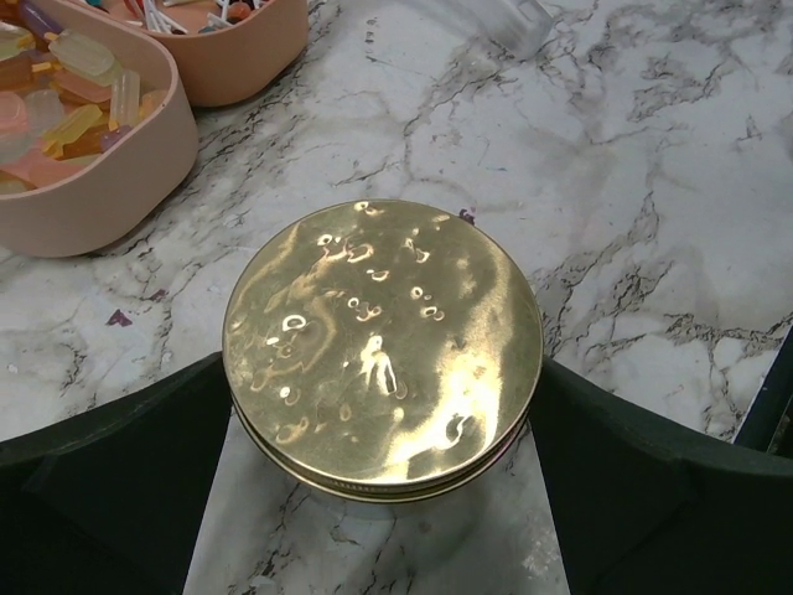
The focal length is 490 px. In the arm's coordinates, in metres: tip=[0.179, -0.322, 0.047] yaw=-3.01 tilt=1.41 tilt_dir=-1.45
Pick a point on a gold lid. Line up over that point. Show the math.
Gold lid: at (384, 329)
Where the gripper would land: (378, 365)
Error right in the picture ≈ 0.001 m
Error up in the picture ≈ -0.003 m
Picture right, in the arm's axes = (cos(yaw), sin(yaw)) = (cos(-3.01), sin(-3.01)) = (-0.991, -0.131)
Picture up, in the arm's axes = (-sin(yaw), cos(yaw)) = (0.131, -0.991)
Move = error right * picture right + error up * picture up = 0.001 * (-0.991, -0.131) + (-0.003) * (0.131, -0.991) = (-0.001, 0.003) m
Goal = tip + move = (0.179, -0.322) + (-0.001, 0.003) = (0.178, -0.319) m
Length of the move = sqrt((-0.001)^2 + 0.003^2) = 0.003 m
Lined up before the move (within 0.02 m)? 0.003 < 0.02, so yes
